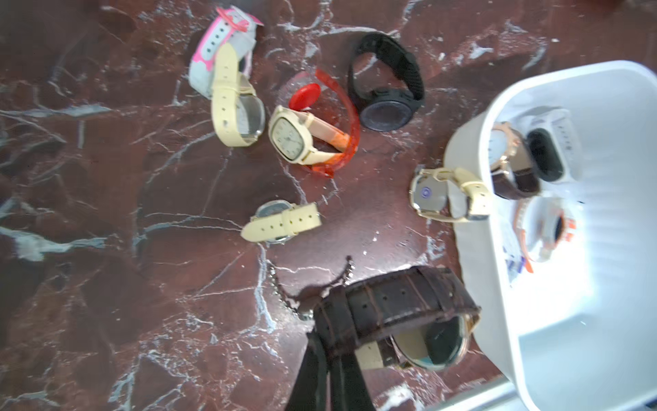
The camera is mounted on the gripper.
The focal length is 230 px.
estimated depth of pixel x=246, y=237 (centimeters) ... 16.0
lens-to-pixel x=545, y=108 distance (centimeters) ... 21.3
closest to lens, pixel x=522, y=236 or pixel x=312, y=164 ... pixel x=312, y=164
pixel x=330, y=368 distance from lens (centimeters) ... 7.6
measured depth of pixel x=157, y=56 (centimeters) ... 19.4
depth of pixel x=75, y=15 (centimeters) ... 18.6
